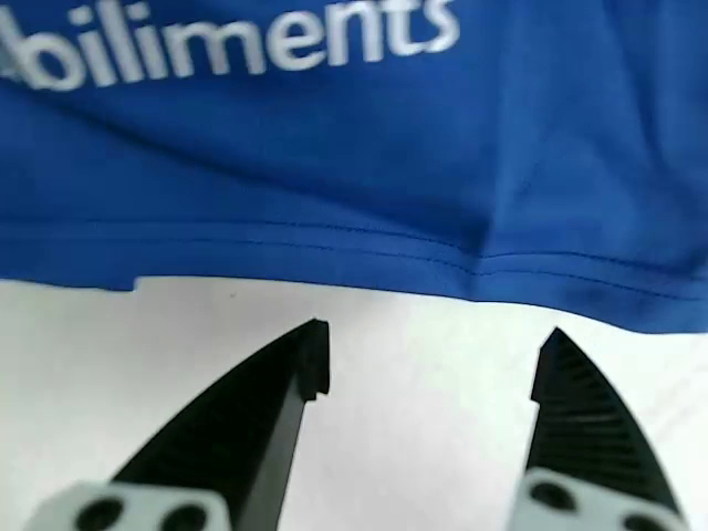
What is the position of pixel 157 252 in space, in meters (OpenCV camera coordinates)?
(-0.061, -0.005, 0.156)

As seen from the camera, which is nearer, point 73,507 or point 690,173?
point 73,507

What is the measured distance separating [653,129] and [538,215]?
0.038 m

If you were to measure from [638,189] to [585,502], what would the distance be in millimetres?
107

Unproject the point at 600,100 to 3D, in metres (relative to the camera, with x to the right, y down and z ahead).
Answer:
(0.068, -0.046, 0.138)

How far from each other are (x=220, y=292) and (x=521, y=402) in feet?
0.365

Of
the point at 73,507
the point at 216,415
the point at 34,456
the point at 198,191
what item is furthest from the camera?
the point at 34,456

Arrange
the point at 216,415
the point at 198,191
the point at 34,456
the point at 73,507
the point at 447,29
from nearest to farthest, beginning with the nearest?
the point at 73,507
the point at 216,415
the point at 447,29
the point at 198,191
the point at 34,456

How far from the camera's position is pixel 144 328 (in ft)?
0.570

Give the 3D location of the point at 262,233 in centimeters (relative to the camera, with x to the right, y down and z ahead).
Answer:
(-2.8, -1.0, 15.3)

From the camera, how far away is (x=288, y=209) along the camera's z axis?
15.0 centimetres

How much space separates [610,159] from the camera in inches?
5.71

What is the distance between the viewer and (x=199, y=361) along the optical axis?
0.579ft

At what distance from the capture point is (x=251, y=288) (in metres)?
0.168

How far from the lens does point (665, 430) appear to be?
17.6 cm

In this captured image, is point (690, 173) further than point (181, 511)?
Yes

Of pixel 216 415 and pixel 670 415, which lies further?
pixel 670 415

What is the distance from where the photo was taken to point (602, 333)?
0.168 meters

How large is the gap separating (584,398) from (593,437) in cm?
1.2

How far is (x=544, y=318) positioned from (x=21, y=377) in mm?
186

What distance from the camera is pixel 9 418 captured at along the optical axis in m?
0.186

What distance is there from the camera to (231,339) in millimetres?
174
